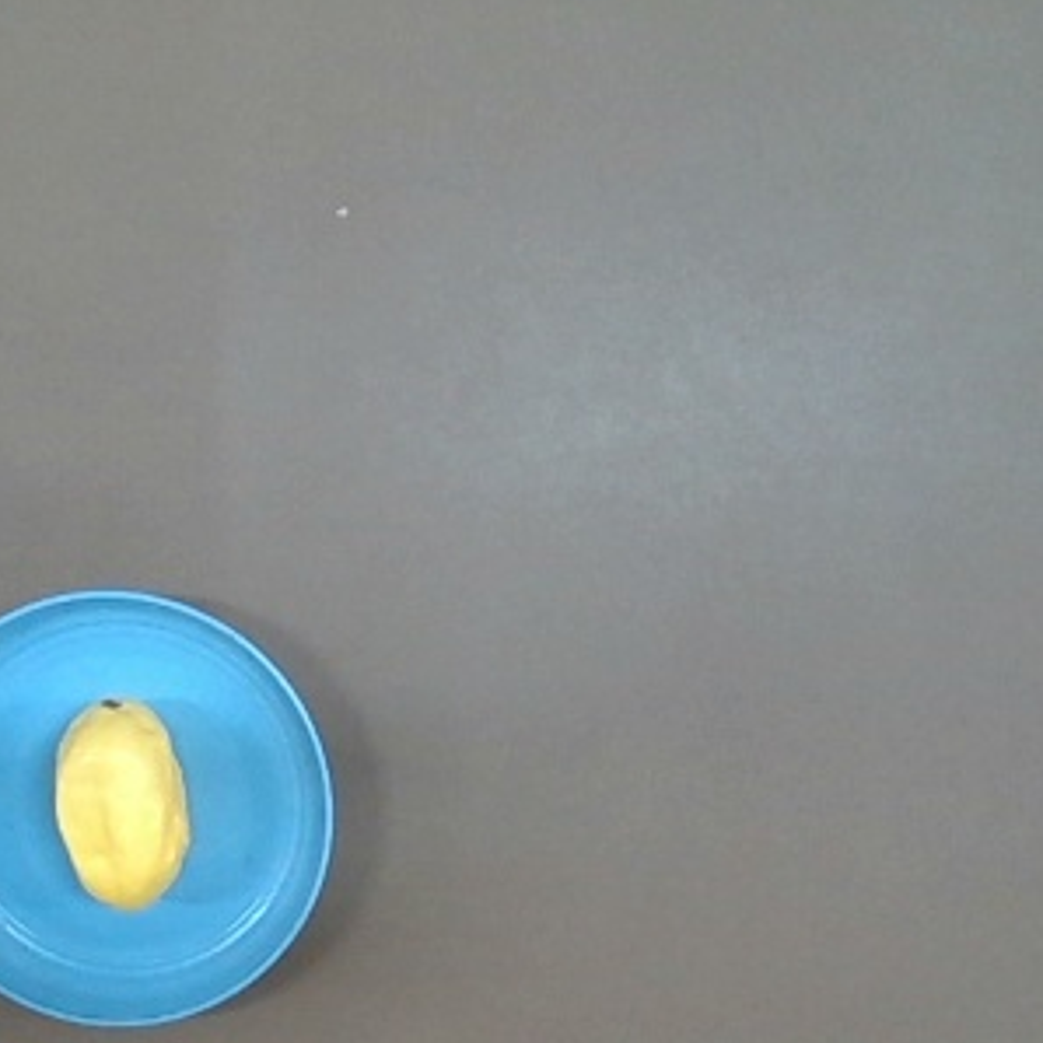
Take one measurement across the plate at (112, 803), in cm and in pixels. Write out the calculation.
Actual span ~ 19.6 cm
Opposite edges: (112, 593), (112, 1023)
Span in the image = 1023 - 593 = 430 px
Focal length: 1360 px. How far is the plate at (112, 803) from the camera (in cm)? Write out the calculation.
Depth = focal length * actual span / span in the image = 1360 * 19.6 / 430 = 62.0 cm
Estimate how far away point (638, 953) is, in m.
0.628
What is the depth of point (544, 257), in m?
0.587
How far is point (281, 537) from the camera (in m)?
0.605
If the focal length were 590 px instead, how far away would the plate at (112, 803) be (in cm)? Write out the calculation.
Depth = focal length * actual span / span in the image = 590 * 19.6 / 430 = 26.9 cm
